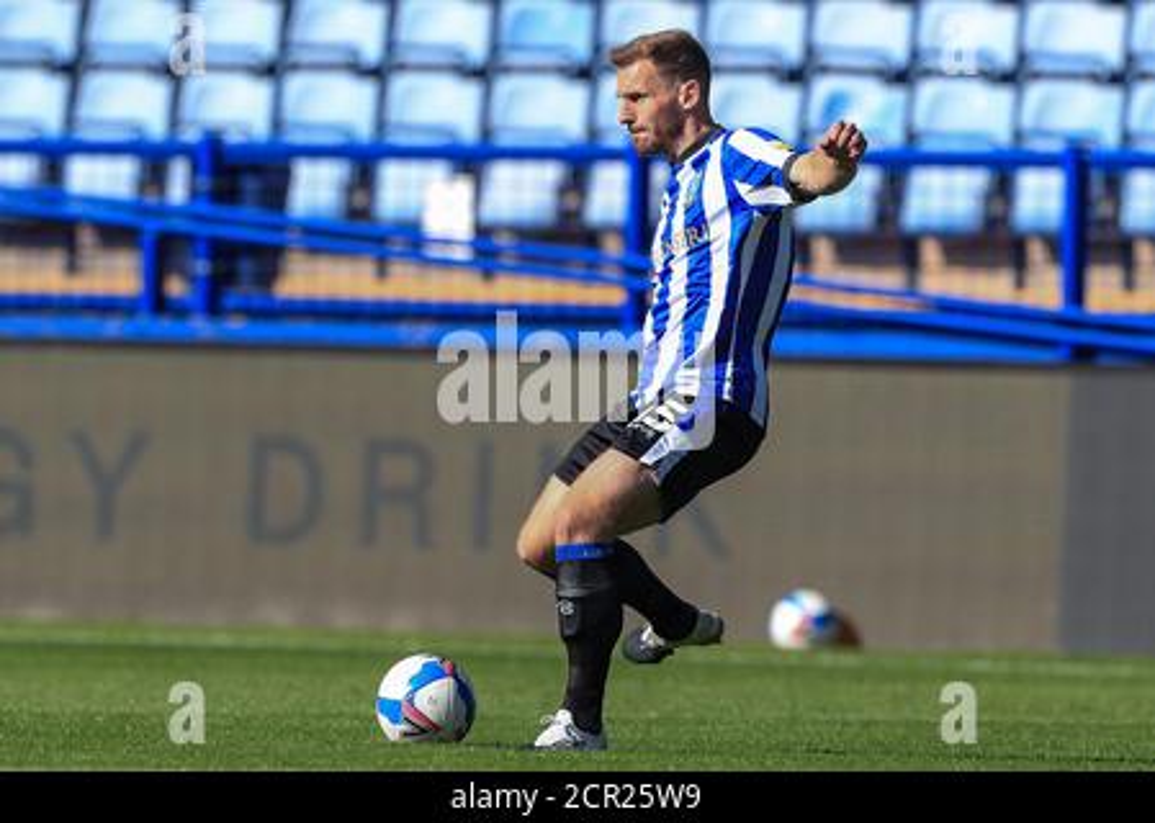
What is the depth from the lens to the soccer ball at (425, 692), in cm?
836.7
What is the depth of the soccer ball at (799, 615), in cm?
1470.3
